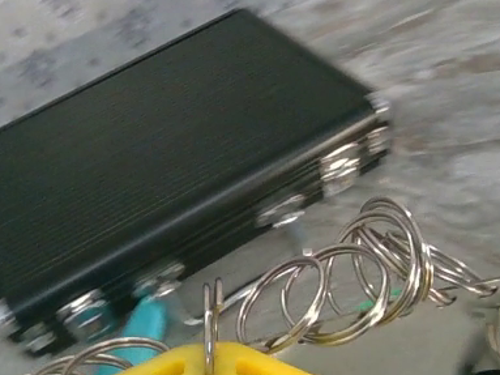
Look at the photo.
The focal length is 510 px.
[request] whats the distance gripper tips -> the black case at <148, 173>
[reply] 0.272 m away.
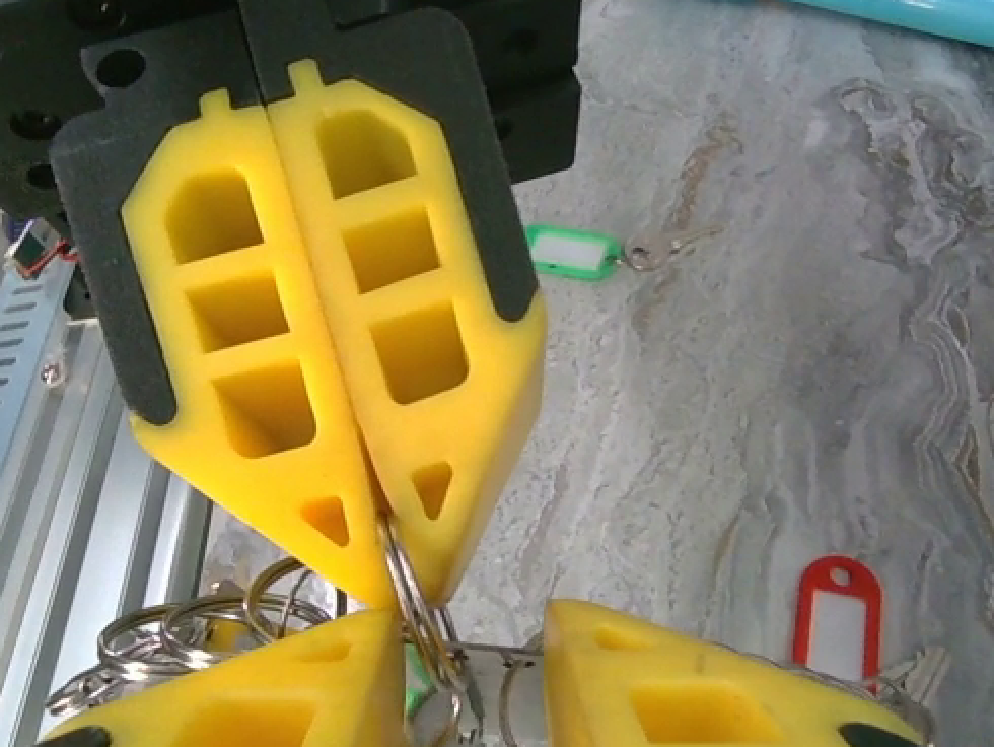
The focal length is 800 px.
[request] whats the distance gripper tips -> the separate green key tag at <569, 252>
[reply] 0.246 m away.
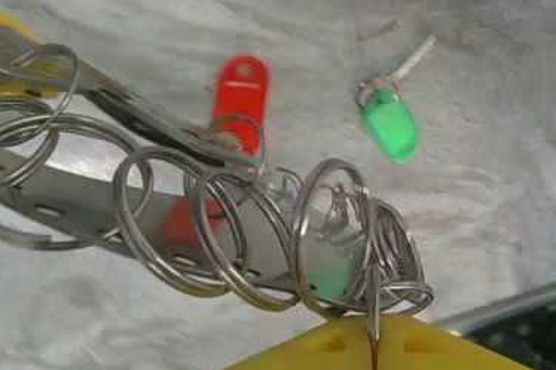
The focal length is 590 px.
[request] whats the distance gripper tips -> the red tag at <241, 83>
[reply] 0.171 m away.
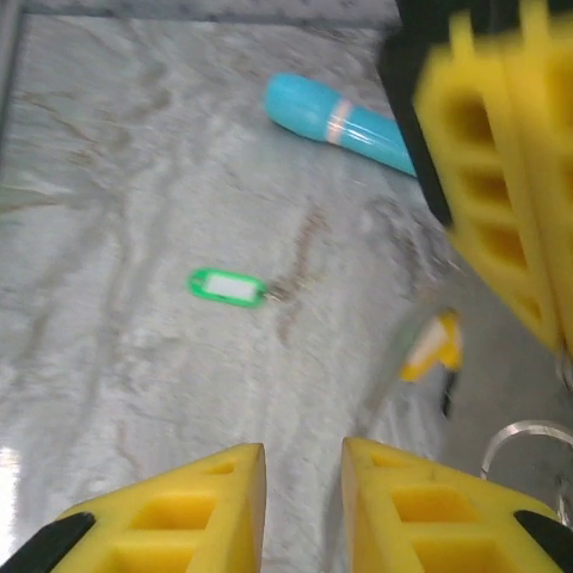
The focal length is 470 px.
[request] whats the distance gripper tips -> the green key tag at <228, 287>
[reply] 0.206 m away.
